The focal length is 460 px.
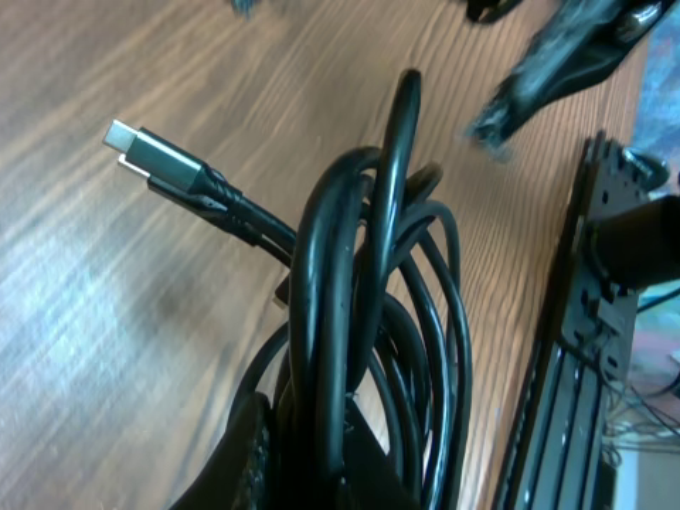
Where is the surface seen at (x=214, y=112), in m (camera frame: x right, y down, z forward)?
(-0.085, -0.096, 0.306)

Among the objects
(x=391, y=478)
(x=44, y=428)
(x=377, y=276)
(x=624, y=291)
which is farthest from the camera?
(x=624, y=291)

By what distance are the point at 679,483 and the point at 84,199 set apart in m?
1.909

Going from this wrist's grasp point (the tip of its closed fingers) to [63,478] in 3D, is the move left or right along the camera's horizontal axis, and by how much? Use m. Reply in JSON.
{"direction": "left", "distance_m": 0.123}

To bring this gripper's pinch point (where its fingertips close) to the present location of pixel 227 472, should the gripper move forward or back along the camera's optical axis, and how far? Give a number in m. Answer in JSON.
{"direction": "back", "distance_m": 0.033}

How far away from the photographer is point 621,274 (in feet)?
1.212

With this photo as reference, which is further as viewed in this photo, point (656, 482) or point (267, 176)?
point (656, 482)

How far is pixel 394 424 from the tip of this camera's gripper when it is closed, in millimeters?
46

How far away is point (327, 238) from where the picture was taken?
82 mm

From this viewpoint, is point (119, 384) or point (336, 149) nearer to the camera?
point (119, 384)

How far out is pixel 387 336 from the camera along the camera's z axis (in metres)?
0.136

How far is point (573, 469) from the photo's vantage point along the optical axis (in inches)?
12.73

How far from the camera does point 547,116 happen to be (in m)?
0.474

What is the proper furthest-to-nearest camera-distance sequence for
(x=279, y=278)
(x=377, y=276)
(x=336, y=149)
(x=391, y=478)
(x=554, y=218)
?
1. (x=554, y=218)
2. (x=336, y=149)
3. (x=279, y=278)
4. (x=377, y=276)
5. (x=391, y=478)

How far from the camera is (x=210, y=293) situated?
0.267m

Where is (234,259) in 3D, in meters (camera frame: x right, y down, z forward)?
(-0.065, 0.003, 0.280)

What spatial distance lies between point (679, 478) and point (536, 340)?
5.290ft

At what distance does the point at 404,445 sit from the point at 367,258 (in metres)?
0.065

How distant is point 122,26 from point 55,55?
0.050 meters

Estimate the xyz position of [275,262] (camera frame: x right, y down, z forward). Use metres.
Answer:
(-0.041, 0.005, 0.291)

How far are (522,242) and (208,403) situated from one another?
0.285 m

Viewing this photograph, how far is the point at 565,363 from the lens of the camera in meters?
0.351

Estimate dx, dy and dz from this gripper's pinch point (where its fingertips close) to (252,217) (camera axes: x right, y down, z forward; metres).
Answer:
(-0.021, -0.046, 0.051)

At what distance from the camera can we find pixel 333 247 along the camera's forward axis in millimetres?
82

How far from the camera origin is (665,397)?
1.522 meters

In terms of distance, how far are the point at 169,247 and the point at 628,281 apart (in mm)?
340
